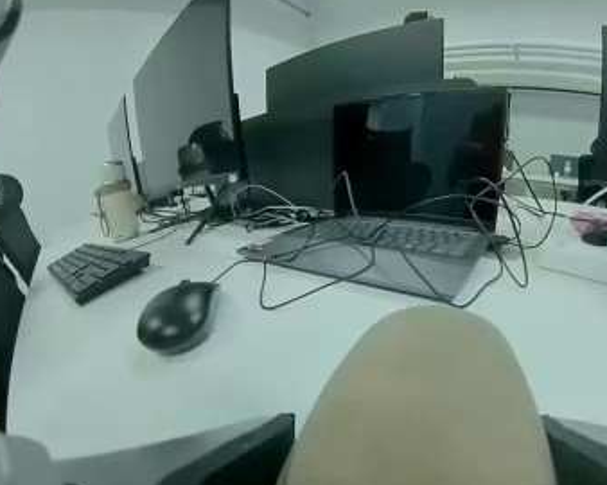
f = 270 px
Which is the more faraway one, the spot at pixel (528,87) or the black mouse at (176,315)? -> The spot at pixel (528,87).
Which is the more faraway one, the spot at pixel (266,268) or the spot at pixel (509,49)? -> The spot at pixel (509,49).
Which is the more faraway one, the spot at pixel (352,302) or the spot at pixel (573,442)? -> The spot at pixel (352,302).
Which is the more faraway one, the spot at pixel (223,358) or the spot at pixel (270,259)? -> The spot at pixel (270,259).
